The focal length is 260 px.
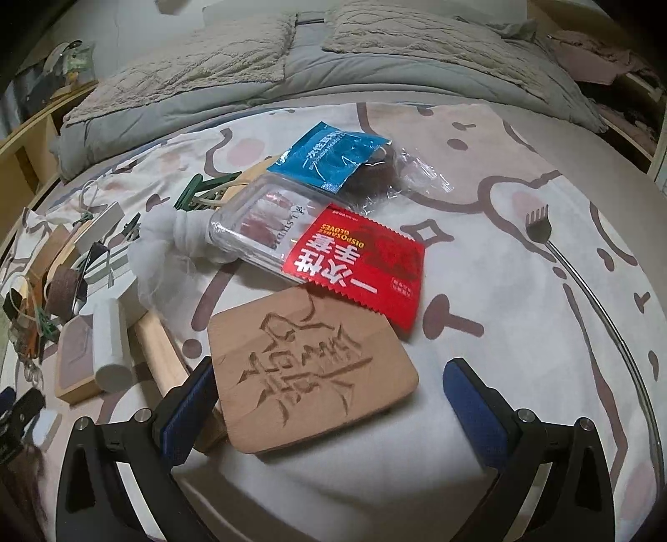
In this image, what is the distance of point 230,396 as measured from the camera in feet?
0.27

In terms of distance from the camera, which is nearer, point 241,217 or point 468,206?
point 241,217

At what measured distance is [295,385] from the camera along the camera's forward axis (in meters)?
0.09

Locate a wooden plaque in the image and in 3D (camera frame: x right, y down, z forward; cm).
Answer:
(309, 367), at (-1.0, 3.0, 9.0)

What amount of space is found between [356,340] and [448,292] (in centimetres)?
5.9

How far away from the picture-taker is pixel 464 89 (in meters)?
0.45

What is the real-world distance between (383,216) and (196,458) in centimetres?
17.1

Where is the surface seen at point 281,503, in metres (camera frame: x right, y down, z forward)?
(-0.020, 0.081, 0.069)

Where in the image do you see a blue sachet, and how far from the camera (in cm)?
(325,159), 15.5 cm

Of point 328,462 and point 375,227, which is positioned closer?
point 328,462

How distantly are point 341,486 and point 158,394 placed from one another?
9.5 centimetres

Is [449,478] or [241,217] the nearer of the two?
[449,478]

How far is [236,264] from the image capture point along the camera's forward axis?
0.471 feet

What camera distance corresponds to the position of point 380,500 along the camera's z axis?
0.07 meters

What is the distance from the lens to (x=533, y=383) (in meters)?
0.09

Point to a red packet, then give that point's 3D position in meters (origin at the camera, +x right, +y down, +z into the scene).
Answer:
(359, 267), at (0.010, -0.009, 0.116)

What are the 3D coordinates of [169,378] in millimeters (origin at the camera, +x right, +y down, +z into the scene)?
(-77, 43, 96)

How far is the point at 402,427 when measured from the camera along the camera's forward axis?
0.283ft

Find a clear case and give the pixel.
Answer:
(259, 225)

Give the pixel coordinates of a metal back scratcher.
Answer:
[575,271]

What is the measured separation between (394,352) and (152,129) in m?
0.70

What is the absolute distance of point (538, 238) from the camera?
0.14 meters
